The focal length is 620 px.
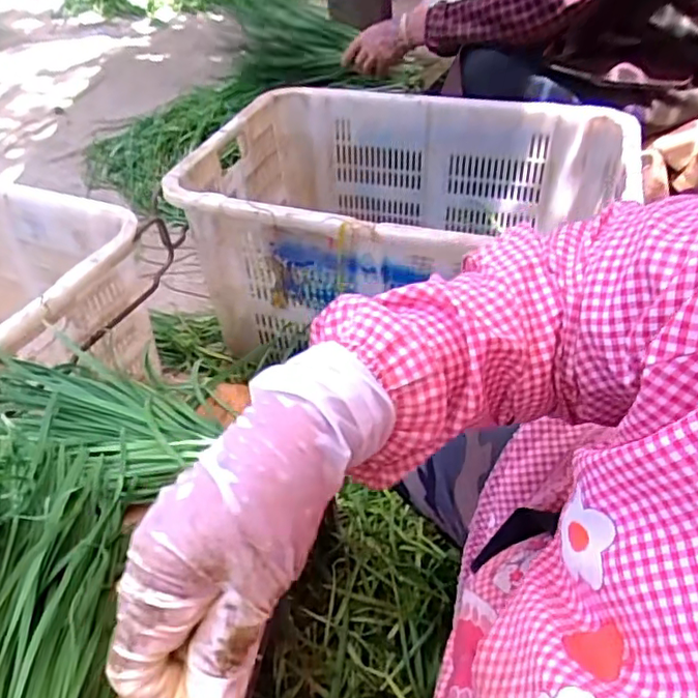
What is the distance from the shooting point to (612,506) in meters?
0.272

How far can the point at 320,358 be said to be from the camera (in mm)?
281

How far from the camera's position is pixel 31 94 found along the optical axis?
1979mm

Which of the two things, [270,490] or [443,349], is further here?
[443,349]

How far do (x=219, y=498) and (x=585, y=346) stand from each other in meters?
0.194

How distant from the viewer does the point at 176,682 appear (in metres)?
0.238

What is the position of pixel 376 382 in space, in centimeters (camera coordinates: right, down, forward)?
(1.2, 1.5, 27.3)

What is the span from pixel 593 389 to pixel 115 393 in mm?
466

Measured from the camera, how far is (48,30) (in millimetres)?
2291

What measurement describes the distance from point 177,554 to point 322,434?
7.1 cm

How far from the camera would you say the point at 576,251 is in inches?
13.21

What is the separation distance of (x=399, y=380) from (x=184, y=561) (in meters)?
0.117

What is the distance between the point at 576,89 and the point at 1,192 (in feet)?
3.095

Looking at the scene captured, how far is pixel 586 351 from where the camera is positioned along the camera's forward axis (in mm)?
314

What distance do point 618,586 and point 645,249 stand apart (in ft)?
0.487

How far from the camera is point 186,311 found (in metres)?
1.230

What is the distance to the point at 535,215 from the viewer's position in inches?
44.57

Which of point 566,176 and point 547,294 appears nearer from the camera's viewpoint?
point 547,294

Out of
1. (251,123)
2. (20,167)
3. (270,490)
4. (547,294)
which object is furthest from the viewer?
(20,167)

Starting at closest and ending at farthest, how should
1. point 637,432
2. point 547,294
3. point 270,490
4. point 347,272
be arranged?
point 270,490
point 637,432
point 547,294
point 347,272

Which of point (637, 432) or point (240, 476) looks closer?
point (240, 476)

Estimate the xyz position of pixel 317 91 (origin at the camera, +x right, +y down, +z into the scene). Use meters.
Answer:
(-0.055, -0.451, 1.090)

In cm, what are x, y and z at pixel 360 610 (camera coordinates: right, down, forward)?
(1.2, 27.1, 64.4)
